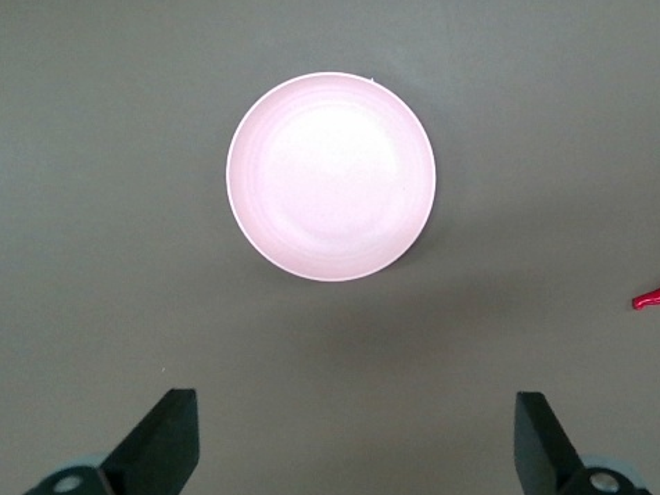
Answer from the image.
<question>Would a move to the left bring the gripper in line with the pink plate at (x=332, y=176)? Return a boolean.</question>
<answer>true</answer>
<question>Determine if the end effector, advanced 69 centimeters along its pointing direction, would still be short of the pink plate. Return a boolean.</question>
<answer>false</answer>
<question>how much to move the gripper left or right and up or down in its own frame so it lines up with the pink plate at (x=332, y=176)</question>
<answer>left 4.9 centimeters / up 5.3 centimeters</answer>
